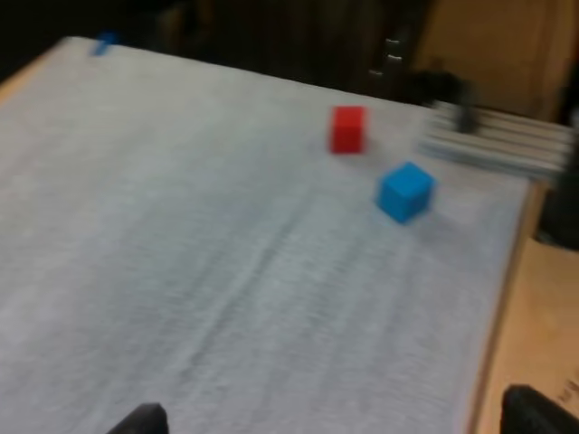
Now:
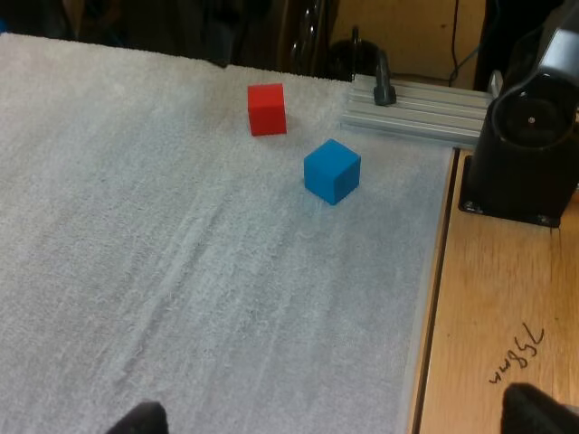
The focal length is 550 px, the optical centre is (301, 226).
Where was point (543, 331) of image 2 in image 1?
out of view
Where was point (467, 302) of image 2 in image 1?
[533, 333]
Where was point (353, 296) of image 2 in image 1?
[415, 314]
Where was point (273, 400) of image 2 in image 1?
[327, 406]
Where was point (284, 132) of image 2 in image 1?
[362, 152]
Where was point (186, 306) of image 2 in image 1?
[252, 308]
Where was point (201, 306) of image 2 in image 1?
[266, 310]
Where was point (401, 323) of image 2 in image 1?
[462, 346]
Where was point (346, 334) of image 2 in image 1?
[404, 352]
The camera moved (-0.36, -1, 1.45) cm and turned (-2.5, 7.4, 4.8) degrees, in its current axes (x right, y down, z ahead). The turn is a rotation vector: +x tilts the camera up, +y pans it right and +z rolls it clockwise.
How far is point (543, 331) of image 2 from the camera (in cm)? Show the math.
Match in image 1: out of view, so can't triangulate
Estimated depth ≈ 43.6 cm
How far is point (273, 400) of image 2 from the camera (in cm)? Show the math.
Match in image 1: (327, 406)
Lens distortion: small
Corrected for the turn = (327, 406) rotated by (2.5, -7.4, -4.8) degrees = (270, 380)
Parallax in y = 380 − 400 = -20 px
Pixels from centre = 380 − 226 = 154 px
Depth = (focal length × move down − pixels from centre × move ahead) ÷ parallax = (550 × (-1) − 154 × 1.45) ÷ (-20) = (-550 − 223.3) ÷ (-20) = -773.3 ÷ (-20) = 38.7 cm
